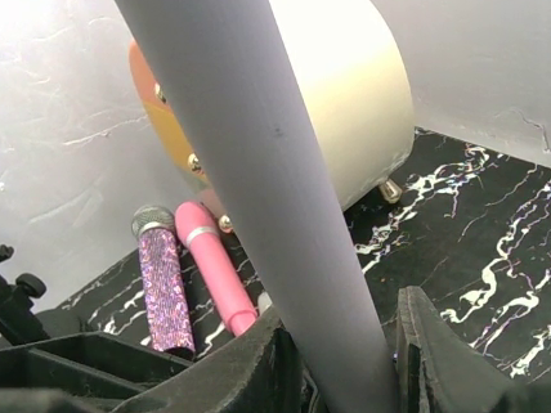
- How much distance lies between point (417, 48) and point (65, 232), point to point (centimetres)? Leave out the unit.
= 47.3
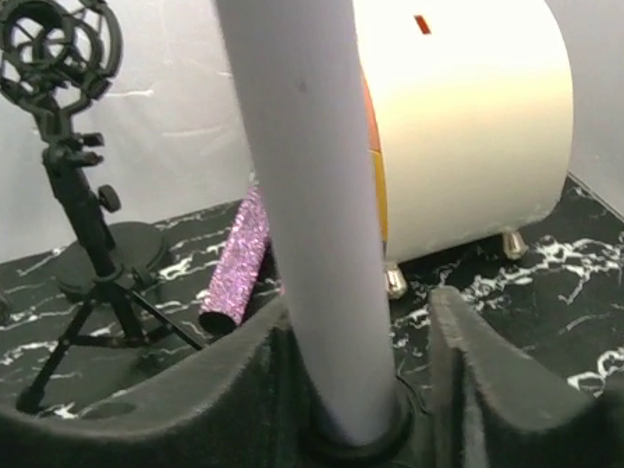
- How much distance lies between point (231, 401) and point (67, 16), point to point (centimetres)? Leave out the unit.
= 41.8
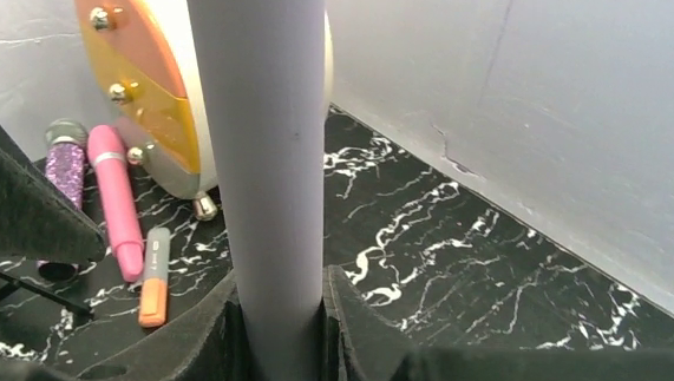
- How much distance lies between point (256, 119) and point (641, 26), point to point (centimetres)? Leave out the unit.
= 45.9
